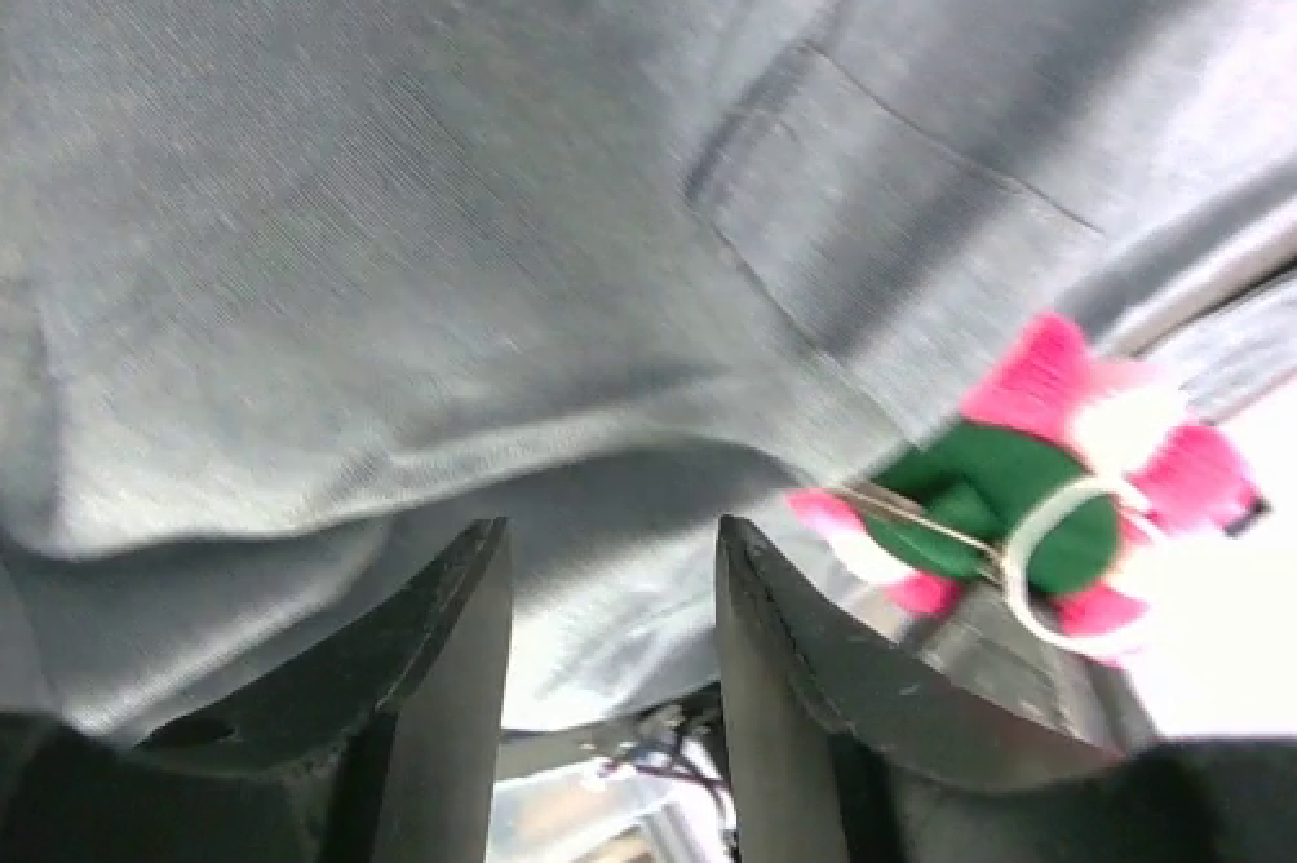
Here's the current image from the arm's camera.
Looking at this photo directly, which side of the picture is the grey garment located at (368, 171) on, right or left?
left

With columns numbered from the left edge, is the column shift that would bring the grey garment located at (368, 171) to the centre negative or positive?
positive

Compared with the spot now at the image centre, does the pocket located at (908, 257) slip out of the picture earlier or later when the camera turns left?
earlier

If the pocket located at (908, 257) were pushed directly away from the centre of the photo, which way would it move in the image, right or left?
right

